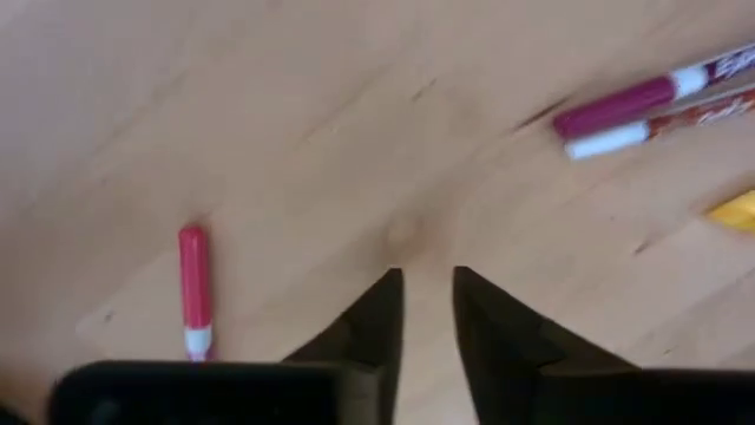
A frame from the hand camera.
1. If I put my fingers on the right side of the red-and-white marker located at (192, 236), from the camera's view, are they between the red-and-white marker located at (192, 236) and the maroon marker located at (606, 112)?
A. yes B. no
A. yes
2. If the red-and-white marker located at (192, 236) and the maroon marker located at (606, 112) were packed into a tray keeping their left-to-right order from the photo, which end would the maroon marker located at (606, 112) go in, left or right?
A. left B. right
B. right
